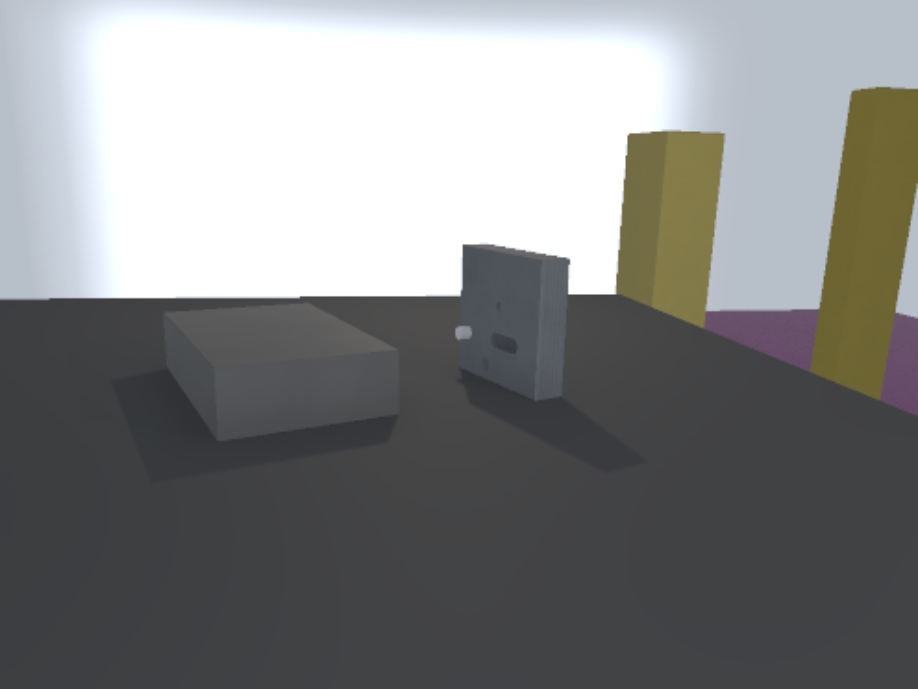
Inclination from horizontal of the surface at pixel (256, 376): 90 deg
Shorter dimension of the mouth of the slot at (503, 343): 1.4 centimeters
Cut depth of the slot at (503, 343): 1.7 centimeters
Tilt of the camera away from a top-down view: 77 deg
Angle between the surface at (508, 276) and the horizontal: 90 deg
